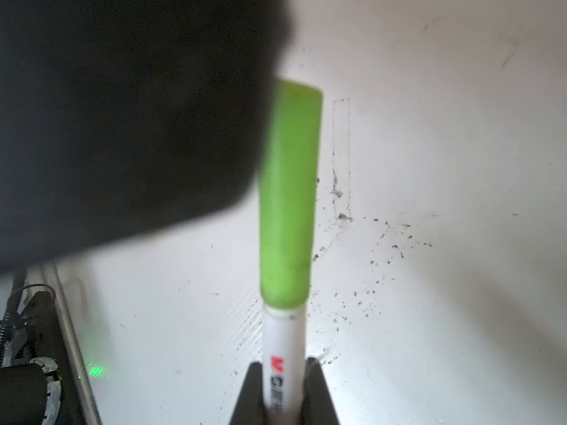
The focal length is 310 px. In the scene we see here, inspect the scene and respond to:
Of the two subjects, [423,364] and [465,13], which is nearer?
[423,364]

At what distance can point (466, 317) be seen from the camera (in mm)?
160

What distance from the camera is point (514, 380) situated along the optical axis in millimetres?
147

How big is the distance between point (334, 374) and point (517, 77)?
0.185 metres

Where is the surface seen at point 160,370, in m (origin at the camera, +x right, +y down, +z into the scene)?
(-0.095, 0.113, 0.238)

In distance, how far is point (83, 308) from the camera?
0.971 ft

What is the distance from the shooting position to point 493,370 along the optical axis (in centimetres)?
15.1

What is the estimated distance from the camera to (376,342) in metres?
0.176

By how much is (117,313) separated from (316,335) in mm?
188

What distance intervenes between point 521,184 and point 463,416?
111 millimetres

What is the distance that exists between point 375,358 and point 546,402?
0.073 meters

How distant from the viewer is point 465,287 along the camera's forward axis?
0.533ft

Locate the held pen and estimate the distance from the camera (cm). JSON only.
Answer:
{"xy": [283, 341], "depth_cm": 7.6}

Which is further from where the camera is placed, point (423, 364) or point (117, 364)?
point (117, 364)

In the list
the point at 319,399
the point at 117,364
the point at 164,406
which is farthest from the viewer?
the point at 117,364

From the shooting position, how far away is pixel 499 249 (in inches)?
6.28

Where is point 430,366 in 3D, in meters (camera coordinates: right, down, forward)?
(0.075, 0.074, 0.162)

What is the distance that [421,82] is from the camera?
195 millimetres
